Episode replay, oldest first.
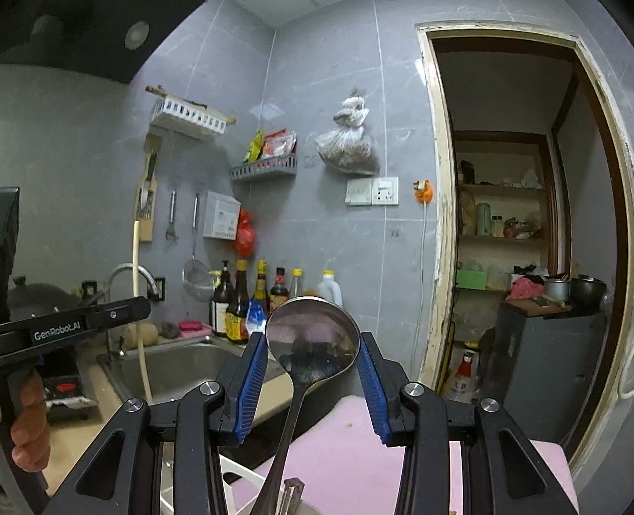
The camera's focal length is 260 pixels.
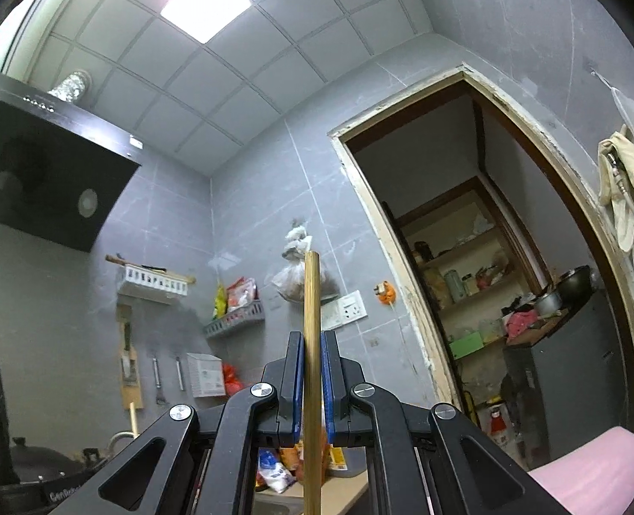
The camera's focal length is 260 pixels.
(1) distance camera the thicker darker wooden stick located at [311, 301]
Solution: 13.2 cm
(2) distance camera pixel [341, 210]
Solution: 93.3 cm
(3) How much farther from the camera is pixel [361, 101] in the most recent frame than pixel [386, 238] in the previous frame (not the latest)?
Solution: 27.3 cm
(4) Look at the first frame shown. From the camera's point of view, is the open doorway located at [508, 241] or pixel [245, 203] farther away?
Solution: the open doorway located at [508, 241]
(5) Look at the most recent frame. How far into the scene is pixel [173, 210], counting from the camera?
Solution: 111.9 cm
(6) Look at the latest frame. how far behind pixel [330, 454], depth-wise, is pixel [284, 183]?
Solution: 53.7 cm
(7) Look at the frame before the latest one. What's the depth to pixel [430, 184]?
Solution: 69.7 cm
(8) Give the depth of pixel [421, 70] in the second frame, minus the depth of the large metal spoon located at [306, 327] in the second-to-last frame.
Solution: 80.4 cm
